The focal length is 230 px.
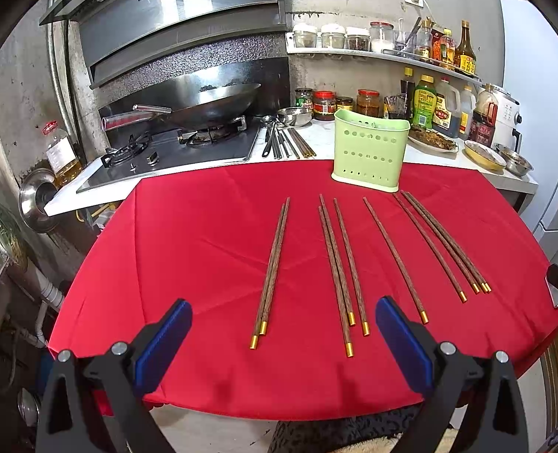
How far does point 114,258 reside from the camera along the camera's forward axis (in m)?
0.33

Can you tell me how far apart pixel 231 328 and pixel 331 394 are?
0.13m

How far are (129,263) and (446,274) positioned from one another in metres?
0.50

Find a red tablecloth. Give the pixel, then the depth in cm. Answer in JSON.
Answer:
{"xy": [195, 248], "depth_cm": 34.1}

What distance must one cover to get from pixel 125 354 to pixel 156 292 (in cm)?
25.6

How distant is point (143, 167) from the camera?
611 millimetres

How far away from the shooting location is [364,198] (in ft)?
1.30

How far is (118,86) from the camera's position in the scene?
2.318 ft

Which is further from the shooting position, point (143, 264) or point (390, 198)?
point (390, 198)

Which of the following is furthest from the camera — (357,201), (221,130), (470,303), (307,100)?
(307,100)

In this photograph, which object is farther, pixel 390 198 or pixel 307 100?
pixel 307 100

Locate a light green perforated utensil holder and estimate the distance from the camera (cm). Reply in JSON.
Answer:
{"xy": [370, 149], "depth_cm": 37.9}

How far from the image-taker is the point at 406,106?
71.8 cm

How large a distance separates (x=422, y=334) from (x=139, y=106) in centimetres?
61.5

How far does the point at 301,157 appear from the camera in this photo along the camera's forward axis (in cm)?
55.2

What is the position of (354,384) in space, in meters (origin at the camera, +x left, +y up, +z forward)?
(-0.075, -0.158, 0.179)

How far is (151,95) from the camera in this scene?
2.515 feet

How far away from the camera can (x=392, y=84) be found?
717 mm

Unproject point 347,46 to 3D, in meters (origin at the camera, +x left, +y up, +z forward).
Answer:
(-0.230, 0.624, 0.577)
